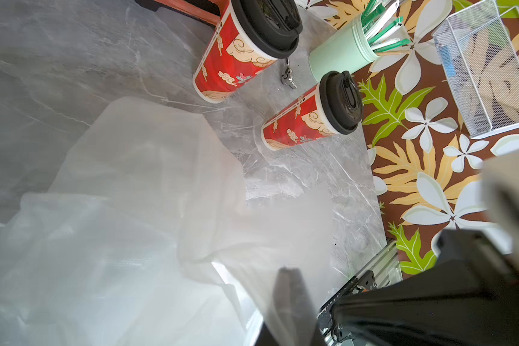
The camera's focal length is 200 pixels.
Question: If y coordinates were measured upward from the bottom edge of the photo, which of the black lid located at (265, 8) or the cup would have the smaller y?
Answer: The cup.

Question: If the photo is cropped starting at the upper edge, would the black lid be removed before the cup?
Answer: Yes.

